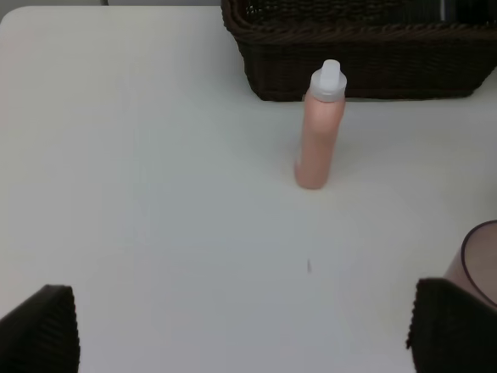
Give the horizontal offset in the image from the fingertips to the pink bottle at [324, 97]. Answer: Right 7.0 centimeters.
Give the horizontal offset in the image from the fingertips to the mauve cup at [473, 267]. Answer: Right 14.9 centimeters.
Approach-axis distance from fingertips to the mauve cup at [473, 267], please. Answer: About 17.2 centimeters.
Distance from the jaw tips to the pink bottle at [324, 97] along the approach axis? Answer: About 28.1 centimeters.
